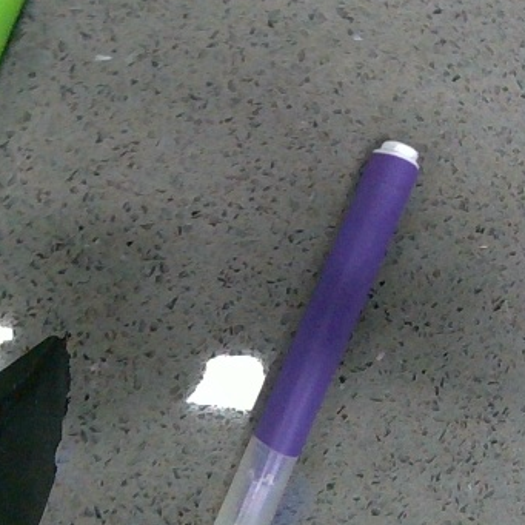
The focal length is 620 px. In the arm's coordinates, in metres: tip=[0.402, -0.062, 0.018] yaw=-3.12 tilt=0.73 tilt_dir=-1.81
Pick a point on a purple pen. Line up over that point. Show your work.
Purple pen: at (319, 344)
Going straight down, the gripper lands at: (224, 347)
Error right in the picture: about 0.027 m
Error up in the picture: about 0.001 m
Picture right, in the arm's axes = (cos(yaw), sin(yaw)) = (cos(-3.12), sin(-3.12)) = (-1.000, -0.022)
Picture up, in the arm's axes = (-sin(yaw), cos(yaw)) = (0.022, -1.000)
Move = error right * picture right + error up * picture up = 0.027 * (-1.000, -0.022) + 0.001 * (0.022, -1.000) = (-0.027, -0.002) m
New position = tip + move = (0.402, -0.062) + (-0.027, -0.002) = (0.375, -0.064) m
Distance to move = sqrt((-0.027)^2 + (-0.002)^2) = 0.027 m
Lined up to begin with (within 0.02 m)? 0.027 >= 0.02, so no
